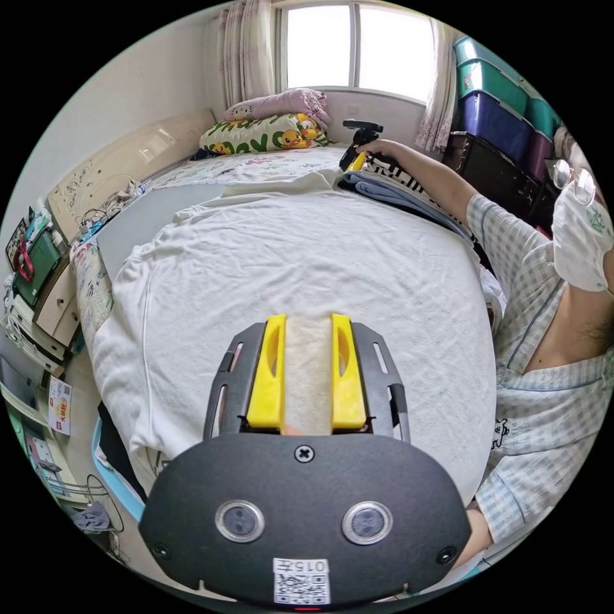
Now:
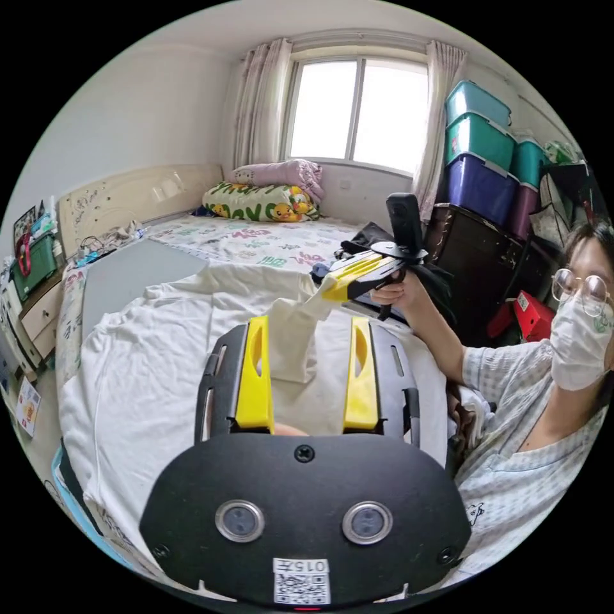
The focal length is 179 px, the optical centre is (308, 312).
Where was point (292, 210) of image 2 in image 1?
[301, 136]
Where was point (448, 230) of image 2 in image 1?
[466, 157]
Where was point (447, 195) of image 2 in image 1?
[463, 124]
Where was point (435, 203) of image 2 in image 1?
[451, 131]
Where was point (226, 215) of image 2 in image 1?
[229, 152]
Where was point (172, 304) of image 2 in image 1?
[210, 217]
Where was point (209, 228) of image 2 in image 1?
[216, 165]
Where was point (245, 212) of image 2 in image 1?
[251, 145]
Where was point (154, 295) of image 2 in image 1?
[187, 215]
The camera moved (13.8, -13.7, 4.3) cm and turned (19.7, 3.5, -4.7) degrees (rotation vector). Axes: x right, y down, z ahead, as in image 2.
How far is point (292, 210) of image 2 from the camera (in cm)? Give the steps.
Match in image 1: (301, 136)
Lens distortion: too large to triangulate
Depth ≈ 185.5 cm
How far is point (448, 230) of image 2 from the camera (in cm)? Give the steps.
Match in image 1: (466, 157)
Lens distortion: too large to triangulate
Depth ≈ 120.6 cm
